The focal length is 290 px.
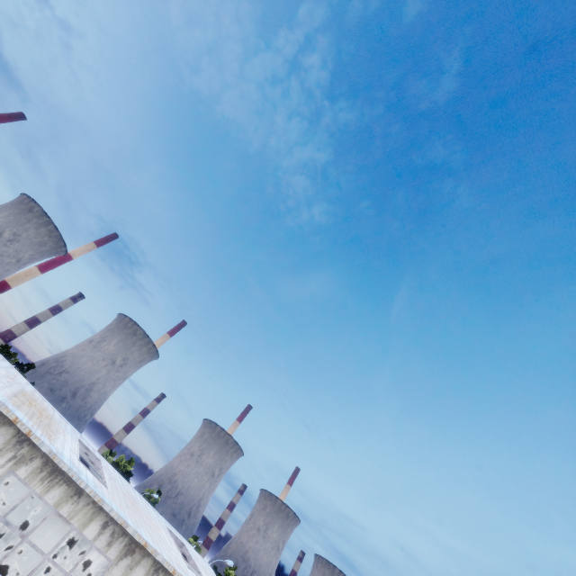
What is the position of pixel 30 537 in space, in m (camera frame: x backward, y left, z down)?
(-21.16, 18.94, 18.35)

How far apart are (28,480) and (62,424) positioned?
611 cm

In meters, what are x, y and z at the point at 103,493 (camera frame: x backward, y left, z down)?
(-12.27, 7.88, 8.76)

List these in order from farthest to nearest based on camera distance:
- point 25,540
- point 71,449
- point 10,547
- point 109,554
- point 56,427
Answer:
point 10,547 > point 56,427 > point 71,449 > point 109,554 > point 25,540

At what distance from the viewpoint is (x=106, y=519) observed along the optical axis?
11891mm

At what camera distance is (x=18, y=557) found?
20.6m

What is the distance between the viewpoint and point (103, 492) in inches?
492

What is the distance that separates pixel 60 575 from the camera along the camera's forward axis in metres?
21.7

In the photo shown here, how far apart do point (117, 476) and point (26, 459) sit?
28.2ft

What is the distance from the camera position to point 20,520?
21.0 meters

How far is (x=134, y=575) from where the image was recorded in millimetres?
12039

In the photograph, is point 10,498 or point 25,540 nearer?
point 25,540

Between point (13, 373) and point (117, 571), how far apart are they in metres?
11.1

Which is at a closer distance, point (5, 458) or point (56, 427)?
point (5, 458)

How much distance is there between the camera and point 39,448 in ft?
36.4

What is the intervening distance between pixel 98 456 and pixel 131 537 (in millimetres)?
7164

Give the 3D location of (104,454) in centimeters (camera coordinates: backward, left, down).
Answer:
(-5734, 3647, 3306)

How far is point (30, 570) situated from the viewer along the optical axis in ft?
68.2

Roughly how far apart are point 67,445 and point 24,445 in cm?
284

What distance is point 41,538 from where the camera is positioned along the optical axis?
70.6ft

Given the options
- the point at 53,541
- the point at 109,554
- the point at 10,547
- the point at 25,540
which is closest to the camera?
the point at 25,540

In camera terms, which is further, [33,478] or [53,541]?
[53,541]

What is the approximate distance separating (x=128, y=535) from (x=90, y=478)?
9.41ft
